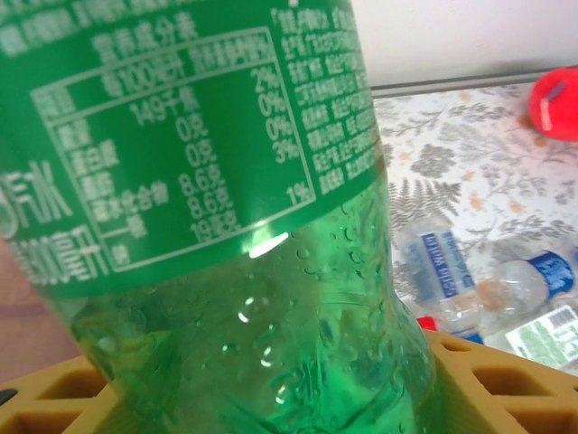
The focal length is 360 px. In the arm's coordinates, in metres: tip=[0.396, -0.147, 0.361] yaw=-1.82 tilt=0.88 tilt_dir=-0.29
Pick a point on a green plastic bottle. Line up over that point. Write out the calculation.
Green plastic bottle: at (226, 181)
Spot straight below the gripper: (292, 349)
Gap right in the image: about -0.012 m
Gap up in the image: about 0.019 m
Image right, in the arm's axes = (cos(yaw), sin(yaw)) = (cos(-1.82), sin(-1.82)) = (-0.247, -0.969)
Image up, in the arm's axes = (-sin(yaw), cos(yaw)) = (0.969, -0.247)
Move = gap right * image right + gap up * image up = -0.012 * (-0.247, -0.969) + 0.019 * (0.969, -0.247) = (0.021, 0.007) m
New position = tip + move = (0.396, -0.147) + (0.021, 0.007) = (0.417, -0.140) m
Distance to move = sqrt(0.021^2 + 0.007^2) = 0.022 m
Already lined up (within 0.02 m)? 0.022 >= 0.02, so no
